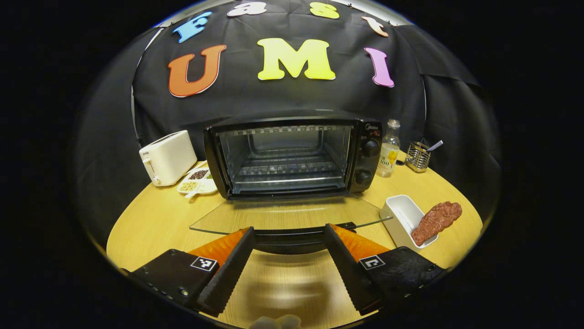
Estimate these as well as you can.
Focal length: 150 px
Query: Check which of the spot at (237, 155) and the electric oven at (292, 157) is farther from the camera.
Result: electric oven at (292, 157)
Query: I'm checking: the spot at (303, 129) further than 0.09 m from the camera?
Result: yep
